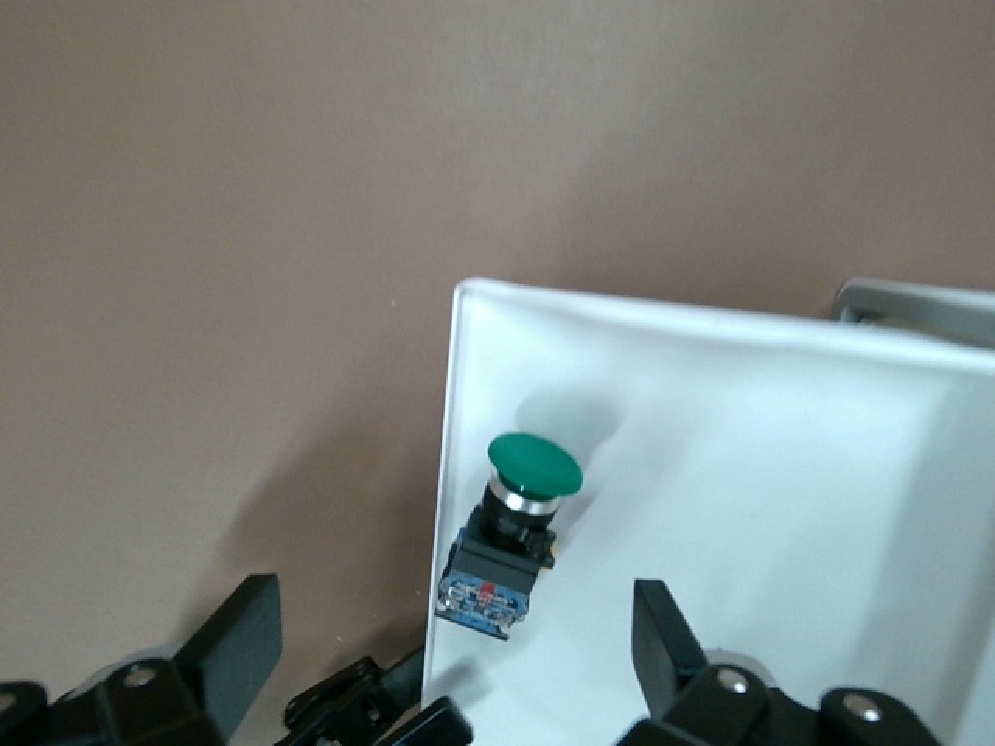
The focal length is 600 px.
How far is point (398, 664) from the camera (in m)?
0.31
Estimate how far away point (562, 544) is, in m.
0.26
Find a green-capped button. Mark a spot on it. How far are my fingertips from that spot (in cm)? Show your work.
Where the fingertips would meet: at (461, 594), depth ~ 16.4 cm
Green-capped button: at (537, 470), depth ~ 23.4 cm
Forward = object depth - fingertip depth = 23.4 - 16.4 = 7.0 cm
Right of the fingertips ~ 2.5 cm
Down from the fingertips ~ -2.3 cm
Total distance = sqrt(forward**2 + right**2 + down**2) = sqrt(7.0**2 + 2.5**2 + (-2.3)**2) = 7.8 cm
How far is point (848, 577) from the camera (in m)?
0.24
